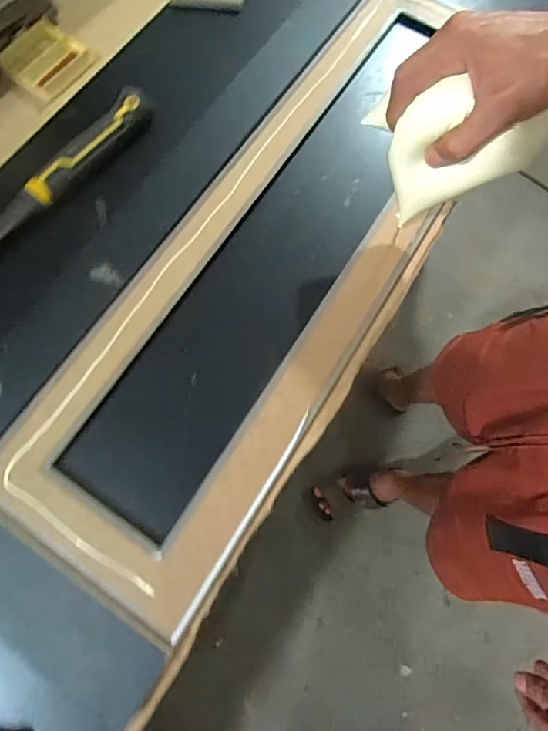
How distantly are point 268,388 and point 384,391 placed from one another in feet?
2.90

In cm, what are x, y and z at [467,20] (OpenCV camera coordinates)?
(12.9, -23.0, 28.8)

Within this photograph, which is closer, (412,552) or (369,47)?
(369,47)

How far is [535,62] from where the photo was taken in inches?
10.72

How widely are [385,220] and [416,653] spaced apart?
3.551ft

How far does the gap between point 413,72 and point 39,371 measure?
14.16 inches

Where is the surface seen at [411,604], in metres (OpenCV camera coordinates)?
(0.327, 0.567, 1.170)

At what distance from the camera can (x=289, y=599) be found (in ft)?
3.76

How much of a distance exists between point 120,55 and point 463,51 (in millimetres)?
361

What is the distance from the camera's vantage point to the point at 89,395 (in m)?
0.37

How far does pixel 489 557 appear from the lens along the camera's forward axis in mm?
606

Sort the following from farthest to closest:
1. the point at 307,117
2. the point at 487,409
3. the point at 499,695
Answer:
the point at 499,695
the point at 487,409
the point at 307,117

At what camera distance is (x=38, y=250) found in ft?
1.28

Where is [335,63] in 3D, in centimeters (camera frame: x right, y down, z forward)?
(6.6, -32.4, 46.5)

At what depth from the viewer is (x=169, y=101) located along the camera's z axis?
0.44 m

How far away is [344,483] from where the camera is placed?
3.837 feet

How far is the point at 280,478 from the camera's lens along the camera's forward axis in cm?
37.2

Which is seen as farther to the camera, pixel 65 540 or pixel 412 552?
pixel 412 552

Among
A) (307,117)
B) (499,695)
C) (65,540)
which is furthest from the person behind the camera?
(499,695)

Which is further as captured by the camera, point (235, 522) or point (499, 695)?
point (499, 695)

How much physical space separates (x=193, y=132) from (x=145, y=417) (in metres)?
0.28

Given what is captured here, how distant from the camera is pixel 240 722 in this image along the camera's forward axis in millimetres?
1048

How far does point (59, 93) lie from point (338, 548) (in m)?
1.12
